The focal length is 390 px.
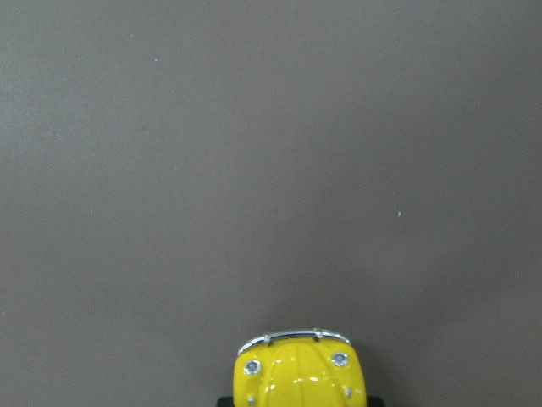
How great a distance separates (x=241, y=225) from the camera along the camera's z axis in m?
0.179

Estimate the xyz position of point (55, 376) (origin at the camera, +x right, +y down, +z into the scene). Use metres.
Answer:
(-0.096, 0.076, 0.174)

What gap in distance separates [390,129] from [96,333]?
0.162m

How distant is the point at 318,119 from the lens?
0.183 meters

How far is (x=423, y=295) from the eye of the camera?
0.569ft

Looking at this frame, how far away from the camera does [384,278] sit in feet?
0.573

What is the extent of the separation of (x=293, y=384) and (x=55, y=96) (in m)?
0.167

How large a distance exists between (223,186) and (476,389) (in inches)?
5.59

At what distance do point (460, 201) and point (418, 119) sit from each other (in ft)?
0.137

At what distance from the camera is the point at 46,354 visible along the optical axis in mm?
175

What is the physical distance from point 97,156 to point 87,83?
3.6cm

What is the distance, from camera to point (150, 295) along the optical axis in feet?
0.579

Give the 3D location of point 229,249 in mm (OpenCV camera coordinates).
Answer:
(-19, 20, 178)

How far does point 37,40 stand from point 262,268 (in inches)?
6.12

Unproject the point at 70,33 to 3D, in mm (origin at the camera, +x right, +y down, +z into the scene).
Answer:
(-97, -83, 191)

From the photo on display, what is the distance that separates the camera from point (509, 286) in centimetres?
17.3

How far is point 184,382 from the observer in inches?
6.77

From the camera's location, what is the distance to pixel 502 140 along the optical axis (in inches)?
7.08
